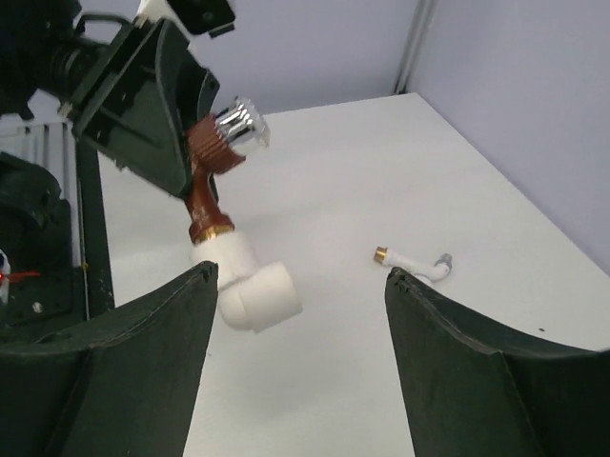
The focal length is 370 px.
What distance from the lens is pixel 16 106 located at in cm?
29.0

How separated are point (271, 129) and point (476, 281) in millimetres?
457

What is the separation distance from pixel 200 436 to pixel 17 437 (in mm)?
387

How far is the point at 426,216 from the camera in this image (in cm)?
61.9

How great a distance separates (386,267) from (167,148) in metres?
0.388

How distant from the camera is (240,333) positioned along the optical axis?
460 millimetres

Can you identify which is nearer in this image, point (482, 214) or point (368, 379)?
point (368, 379)

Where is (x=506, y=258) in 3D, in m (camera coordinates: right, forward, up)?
(0.311, 0.577, -0.047)

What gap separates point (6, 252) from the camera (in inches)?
16.71

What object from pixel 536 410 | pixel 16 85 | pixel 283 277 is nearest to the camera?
pixel 536 410

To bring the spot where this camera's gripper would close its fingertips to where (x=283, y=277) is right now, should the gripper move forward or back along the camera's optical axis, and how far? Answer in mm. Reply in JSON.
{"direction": "forward", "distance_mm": 55}

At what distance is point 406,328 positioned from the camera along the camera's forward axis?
119mm

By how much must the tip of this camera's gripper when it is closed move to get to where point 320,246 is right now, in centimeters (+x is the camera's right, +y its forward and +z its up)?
(2.4, 40.9, -0.9)

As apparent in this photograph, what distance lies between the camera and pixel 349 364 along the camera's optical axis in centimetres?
44.7

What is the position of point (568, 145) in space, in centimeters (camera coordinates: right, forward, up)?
(41.8, 58.8, 13.2)

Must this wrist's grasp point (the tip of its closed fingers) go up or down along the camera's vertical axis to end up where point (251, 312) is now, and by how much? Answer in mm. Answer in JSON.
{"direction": "down", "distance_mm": 27}

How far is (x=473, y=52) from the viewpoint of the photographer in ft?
2.326

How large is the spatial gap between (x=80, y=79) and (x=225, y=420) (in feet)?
1.139

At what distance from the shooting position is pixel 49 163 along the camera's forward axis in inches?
24.11

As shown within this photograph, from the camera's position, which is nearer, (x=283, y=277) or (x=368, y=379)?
(x=283, y=277)

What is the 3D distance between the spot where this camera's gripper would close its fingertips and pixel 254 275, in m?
0.062

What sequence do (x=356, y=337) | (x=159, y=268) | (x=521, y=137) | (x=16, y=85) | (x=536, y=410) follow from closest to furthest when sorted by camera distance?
1. (x=536, y=410)
2. (x=16, y=85)
3. (x=356, y=337)
4. (x=159, y=268)
5. (x=521, y=137)

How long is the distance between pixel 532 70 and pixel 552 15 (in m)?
0.080

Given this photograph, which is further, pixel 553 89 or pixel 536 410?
pixel 553 89

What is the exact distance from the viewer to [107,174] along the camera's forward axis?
0.613 m

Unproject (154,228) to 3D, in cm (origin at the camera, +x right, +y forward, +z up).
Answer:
(-22.4, 55.1, -0.1)

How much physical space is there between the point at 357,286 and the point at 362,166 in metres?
0.260
